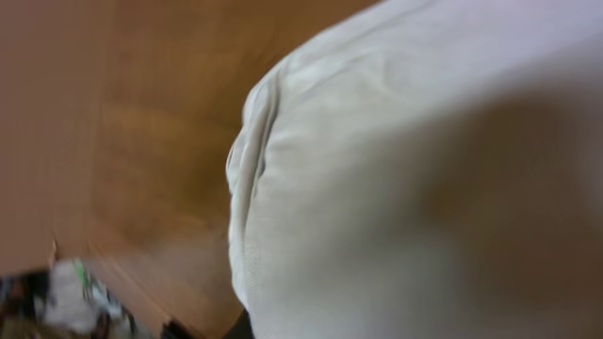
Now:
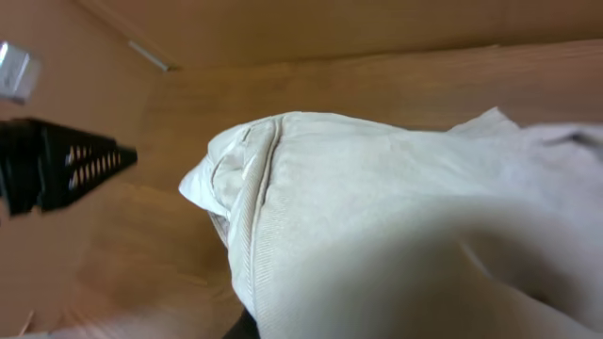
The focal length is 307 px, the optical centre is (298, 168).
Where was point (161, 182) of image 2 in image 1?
[145, 99]
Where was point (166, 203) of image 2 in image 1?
[154, 126]
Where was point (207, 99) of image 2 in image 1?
out of view
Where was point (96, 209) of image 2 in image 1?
[91, 136]
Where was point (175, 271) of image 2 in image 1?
[174, 208]
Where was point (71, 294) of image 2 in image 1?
[89, 226]
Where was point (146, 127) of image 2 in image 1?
[121, 27]
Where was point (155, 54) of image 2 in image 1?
out of view
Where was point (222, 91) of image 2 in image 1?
out of view
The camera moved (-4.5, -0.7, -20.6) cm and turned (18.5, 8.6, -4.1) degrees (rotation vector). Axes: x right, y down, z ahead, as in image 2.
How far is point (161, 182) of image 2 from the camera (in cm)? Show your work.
In image 1: (145, 99)
Lens distortion: small
With the camera's turn undone = (145, 99) rotated by (-18.5, -8.6, 4.1) degrees = (90, 185)
Parallax in x = 90 - 161 = -71 px
Pixels from centre = 90 - 298 = -208 px
Depth = (focal length * move right - pixels from centre * move ahead) / parallax = (307 * (-4.5) - (-208) * (-20.6)) / (-71) = (-1381.5 - 4284.8) / (-71) = -5666.3 / (-71) = 79.8 cm
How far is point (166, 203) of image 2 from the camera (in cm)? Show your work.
In image 1: (154, 126)
Lens distortion: small
With the camera's turn undone = (154, 126) rotated by (-18.5, -8.6, 4.1) degrees = (92, 214)
Parallax in x = 92 - 166 = -74 px
Pixels from centre = 92 - 298 = -206 px
Depth = (focal length * move right - pixels from centre * move ahead) / parallax = (307 * (-4.5) - (-206) * (-20.6)) / (-74) = (-1381.5 - 4243.6) / (-74) = -5625.1 / (-74) = 76.0 cm
